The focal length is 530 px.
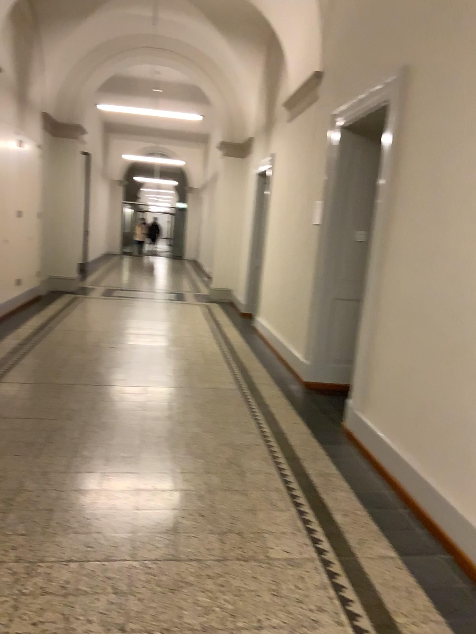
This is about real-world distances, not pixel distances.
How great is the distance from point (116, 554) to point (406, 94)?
3.22 meters

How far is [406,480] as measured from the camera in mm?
2955

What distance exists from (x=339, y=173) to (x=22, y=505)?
11.8 feet

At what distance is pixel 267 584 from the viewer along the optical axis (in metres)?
2.13

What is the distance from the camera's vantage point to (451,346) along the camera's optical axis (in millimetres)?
2709

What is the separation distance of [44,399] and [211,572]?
2346mm

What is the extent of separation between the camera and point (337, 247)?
472 cm

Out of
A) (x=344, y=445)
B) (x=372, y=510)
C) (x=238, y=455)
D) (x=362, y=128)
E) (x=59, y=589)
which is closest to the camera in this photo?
(x=59, y=589)

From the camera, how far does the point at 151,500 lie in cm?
268

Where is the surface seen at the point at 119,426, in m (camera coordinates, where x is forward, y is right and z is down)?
(3.60, -0.81, 0.80)

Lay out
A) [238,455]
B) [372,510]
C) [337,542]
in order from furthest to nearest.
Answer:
[238,455] > [372,510] > [337,542]

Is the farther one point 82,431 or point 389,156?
point 389,156

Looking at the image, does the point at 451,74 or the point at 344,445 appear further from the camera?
the point at 344,445

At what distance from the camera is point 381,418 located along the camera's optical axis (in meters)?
3.51

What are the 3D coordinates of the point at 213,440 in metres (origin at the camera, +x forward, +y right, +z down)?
(3.49, -0.16, 0.87)

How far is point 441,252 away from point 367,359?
45.7 inches

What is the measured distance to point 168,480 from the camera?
2.91 m

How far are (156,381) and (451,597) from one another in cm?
302

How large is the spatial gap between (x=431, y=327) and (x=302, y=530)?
1.30 metres

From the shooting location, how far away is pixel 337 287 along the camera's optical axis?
476 centimetres

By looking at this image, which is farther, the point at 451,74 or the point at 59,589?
the point at 451,74

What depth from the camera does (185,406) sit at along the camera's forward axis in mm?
4098

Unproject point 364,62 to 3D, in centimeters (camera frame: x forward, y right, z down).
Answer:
(434, 105, -205)
